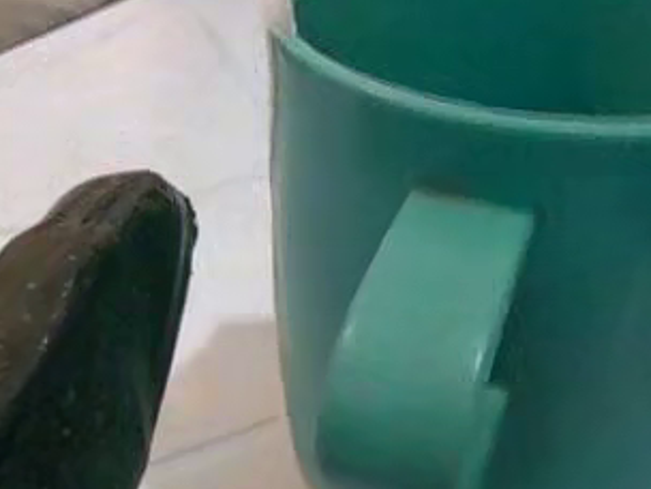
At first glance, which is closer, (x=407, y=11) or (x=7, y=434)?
(x=7, y=434)

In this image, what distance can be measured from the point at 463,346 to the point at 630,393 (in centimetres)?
4.4

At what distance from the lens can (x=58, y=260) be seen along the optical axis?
7.6cm

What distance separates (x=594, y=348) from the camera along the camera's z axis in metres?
0.103

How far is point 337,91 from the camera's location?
101 mm

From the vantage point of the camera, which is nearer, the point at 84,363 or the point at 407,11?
the point at 84,363

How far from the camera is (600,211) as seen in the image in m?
0.093

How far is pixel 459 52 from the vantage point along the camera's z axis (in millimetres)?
161

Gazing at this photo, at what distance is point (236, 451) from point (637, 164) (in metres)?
0.116

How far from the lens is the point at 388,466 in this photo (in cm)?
7.7

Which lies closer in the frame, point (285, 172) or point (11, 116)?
point (285, 172)

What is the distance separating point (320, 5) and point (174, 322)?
6.2 centimetres

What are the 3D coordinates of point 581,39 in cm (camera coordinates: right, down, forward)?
(4.8, -3.9, 16.0)

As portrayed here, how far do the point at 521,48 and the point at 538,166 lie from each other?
81mm

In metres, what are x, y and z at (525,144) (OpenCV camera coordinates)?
(0.021, -0.010, 0.089)

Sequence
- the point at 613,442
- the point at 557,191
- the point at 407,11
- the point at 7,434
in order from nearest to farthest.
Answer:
the point at 7,434 < the point at 557,191 < the point at 613,442 < the point at 407,11

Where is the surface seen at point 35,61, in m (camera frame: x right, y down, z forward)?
(-0.121, -0.077, 0.373)

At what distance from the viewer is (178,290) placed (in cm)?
10.1

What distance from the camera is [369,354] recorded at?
7.8cm

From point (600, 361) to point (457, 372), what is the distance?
3.7cm

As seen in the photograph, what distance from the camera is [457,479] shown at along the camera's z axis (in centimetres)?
7.7

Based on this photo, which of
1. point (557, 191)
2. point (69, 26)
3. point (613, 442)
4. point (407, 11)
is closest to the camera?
point (557, 191)

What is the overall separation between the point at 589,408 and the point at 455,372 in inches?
1.63
